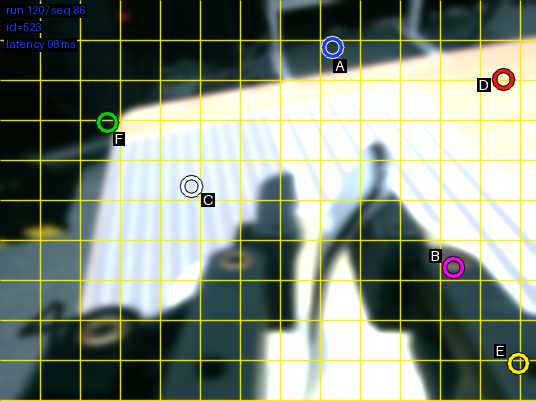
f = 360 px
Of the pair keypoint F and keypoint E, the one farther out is keypoint F.
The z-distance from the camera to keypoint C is 30 cm.
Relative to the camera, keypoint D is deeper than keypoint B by 30 cm.
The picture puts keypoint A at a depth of 200 cm.
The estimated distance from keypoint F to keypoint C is 142 cm.
